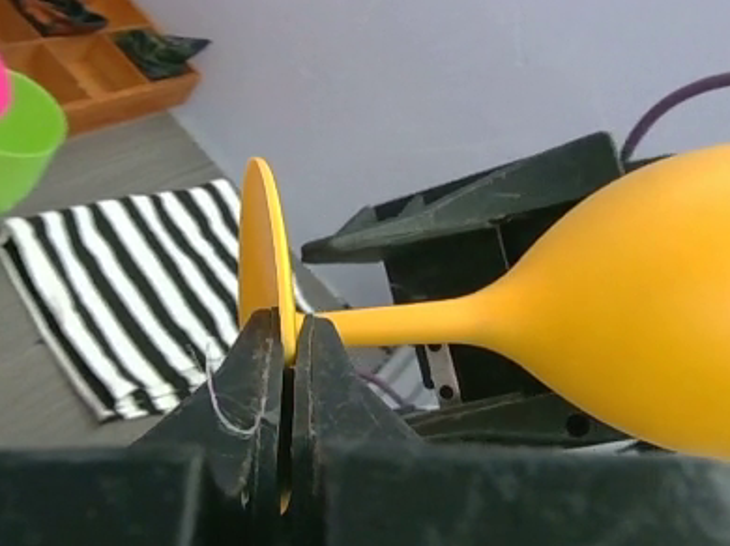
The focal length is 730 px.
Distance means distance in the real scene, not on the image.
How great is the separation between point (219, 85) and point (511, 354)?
0.760 m

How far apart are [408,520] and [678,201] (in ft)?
0.469

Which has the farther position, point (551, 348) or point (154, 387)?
point (154, 387)

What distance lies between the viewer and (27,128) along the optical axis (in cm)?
49.1

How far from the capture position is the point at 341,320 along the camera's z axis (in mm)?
156

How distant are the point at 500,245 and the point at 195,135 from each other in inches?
25.00

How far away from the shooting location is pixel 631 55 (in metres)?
0.678

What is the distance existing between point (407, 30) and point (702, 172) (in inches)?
24.82

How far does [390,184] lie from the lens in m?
0.820

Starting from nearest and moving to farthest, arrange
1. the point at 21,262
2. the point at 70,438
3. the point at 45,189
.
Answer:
the point at 70,438
the point at 21,262
the point at 45,189

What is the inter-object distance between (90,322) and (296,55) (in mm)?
390

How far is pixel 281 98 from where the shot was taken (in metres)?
0.835

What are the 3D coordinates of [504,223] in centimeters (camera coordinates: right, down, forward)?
(5.0, -1.8, 27.4)

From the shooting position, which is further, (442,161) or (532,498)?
(442,161)

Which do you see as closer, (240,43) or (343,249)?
(343,249)

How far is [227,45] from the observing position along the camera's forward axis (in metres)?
0.840

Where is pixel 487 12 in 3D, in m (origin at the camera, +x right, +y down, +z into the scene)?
(0.117, -0.253, 0.714)

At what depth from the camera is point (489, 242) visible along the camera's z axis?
0.936 ft

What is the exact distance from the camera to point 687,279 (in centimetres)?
14.9

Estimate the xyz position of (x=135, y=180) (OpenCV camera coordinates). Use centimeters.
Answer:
(-23.7, -9.6, 73.7)

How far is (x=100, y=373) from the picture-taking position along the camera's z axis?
0.560 metres

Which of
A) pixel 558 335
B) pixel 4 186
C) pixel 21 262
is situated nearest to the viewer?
pixel 558 335

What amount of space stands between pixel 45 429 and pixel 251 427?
49.5cm
